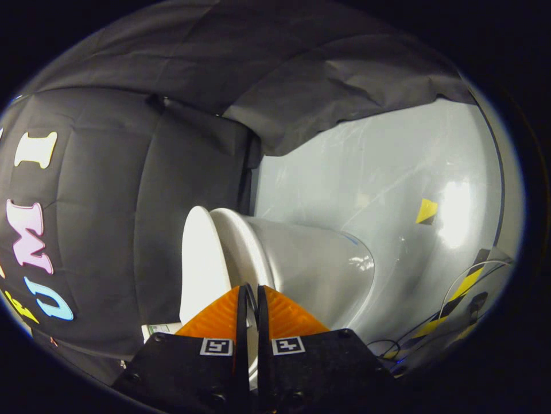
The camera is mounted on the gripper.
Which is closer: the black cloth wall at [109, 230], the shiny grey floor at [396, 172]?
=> the shiny grey floor
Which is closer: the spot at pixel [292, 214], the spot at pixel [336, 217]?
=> the spot at pixel [336, 217]
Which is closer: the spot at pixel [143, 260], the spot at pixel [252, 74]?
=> the spot at pixel [252, 74]
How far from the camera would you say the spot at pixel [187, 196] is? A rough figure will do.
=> 692 millimeters
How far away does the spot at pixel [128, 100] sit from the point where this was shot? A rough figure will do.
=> 436 millimeters
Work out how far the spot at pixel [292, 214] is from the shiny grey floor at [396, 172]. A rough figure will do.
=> 410 millimeters
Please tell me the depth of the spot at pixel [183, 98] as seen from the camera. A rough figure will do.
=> 557 millimeters
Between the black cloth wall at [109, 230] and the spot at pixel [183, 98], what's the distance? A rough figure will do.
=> 656 millimeters
